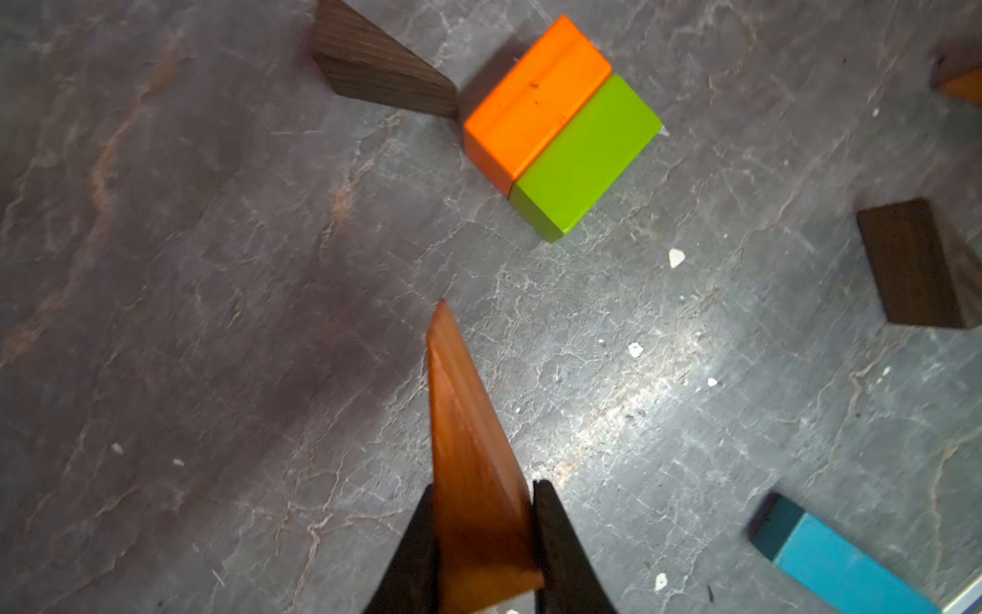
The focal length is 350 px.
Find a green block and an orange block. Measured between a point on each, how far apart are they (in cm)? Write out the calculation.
Green block: at (615, 124), depth ~ 14.3 cm
Orange block: at (550, 84), depth ~ 14.1 cm
Difference in the image plane ~ 3.1 cm
Depth difference = 14.3 - 14.1 = 0.2 cm
Straight-line distance = sqrt(difference in the image plane**2 + depth difference**2) = sqrt(3.1**2 + 0.2**2) = 3.1 cm
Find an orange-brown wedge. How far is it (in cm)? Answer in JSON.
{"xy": [482, 504], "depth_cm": 7.0}
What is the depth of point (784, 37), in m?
0.175
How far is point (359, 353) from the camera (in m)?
0.171
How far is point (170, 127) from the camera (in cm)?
16.4
